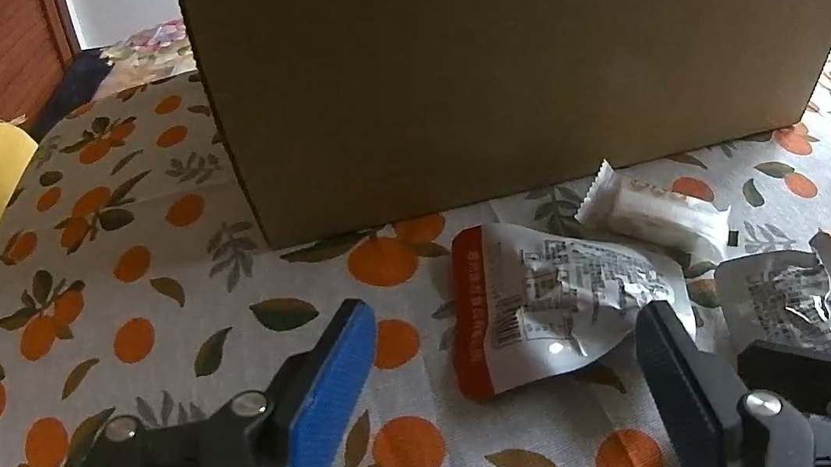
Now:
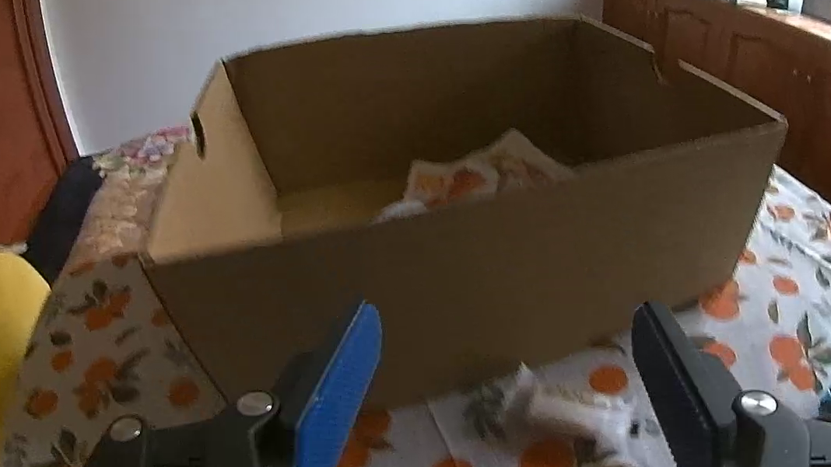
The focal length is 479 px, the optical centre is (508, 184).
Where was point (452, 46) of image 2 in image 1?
out of view
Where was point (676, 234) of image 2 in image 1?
[767, 30]
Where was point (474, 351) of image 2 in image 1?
[555, 128]
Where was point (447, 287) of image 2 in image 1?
[546, 16]
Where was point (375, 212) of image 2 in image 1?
hidden
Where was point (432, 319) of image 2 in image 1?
[520, 63]
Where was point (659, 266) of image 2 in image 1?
[747, 66]
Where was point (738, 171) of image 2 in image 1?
out of view
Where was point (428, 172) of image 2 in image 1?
out of view
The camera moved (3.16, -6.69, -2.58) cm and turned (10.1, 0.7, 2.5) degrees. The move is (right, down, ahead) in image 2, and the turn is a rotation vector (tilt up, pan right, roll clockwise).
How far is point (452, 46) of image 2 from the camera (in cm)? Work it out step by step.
Same point in image 1: out of view, so can't triangulate
Depth by eye ≈ 36.8 cm
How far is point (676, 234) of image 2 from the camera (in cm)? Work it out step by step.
Same point in image 1: (767, 30)
Lens distortion: too large to triangulate
Depth by eye ≈ 22.8 cm
